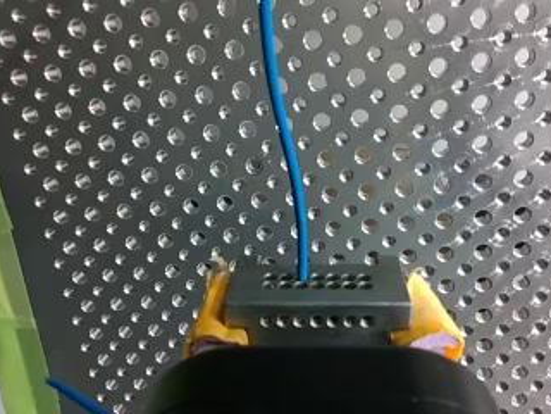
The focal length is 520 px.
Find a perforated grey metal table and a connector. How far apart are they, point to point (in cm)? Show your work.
Perforated grey metal table: at (544, 173), depth ≈ 26.7 cm
Connector: at (321, 313), depth ≈ 11.6 cm
Gap in the image plane ≈ 12.7 cm
Depth gap = 26.7 - 11.6 = 15.1 cm
Straight-line distance = √(gap in the image plane² + depth gap²) = √(12.7² + 15.1²) = 19.7 cm
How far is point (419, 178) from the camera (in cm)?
27.6
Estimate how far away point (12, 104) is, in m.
0.286
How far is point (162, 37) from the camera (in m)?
0.264
